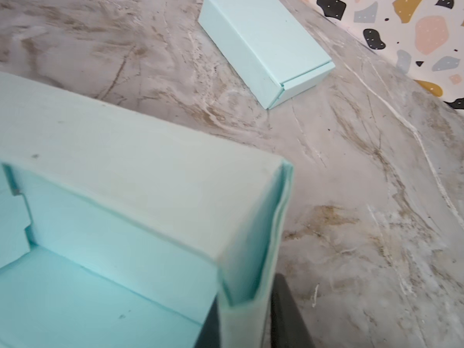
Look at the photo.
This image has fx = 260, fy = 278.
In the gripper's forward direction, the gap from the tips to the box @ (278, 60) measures 9.7in.
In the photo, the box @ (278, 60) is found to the right of the gripper.
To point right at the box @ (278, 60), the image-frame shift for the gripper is up.
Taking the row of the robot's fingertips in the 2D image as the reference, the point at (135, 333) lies below it.
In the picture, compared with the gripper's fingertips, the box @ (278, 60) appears higher.
